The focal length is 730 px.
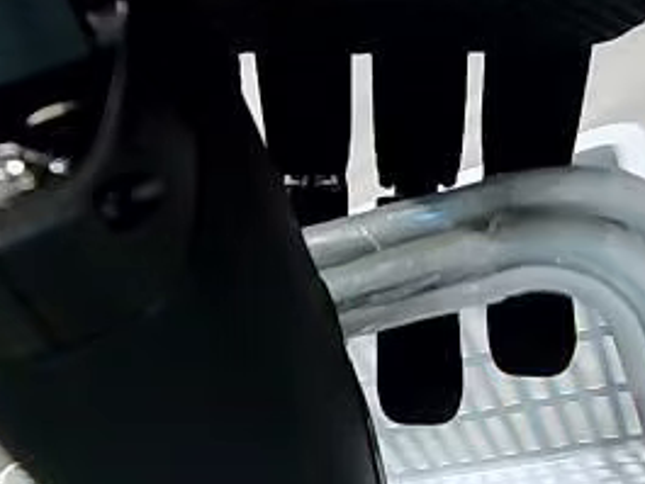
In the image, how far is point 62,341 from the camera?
5.7 cm

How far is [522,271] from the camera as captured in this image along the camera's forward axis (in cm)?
9.9

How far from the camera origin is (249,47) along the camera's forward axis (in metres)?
0.071

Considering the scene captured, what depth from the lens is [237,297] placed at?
6.2cm

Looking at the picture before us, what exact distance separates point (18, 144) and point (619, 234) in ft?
0.253

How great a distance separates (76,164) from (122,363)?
0.053ft

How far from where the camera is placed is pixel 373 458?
0.287 feet

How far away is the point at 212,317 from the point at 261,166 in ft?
0.047

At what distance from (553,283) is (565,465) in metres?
0.304

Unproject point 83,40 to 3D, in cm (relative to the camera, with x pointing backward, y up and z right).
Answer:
(-5.5, 1.4, -1.7)

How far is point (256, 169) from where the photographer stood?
65 millimetres

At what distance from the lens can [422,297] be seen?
100 millimetres

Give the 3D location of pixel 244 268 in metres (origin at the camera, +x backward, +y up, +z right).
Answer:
(-0.062, -0.002, -0.007)

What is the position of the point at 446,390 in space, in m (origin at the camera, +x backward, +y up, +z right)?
(-0.137, -0.028, 0.023)

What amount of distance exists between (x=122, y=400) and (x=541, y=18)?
0.165ft

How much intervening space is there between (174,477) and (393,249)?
0.146ft

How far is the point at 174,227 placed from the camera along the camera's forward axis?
0.184 feet

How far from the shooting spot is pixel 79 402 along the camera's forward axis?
61mm
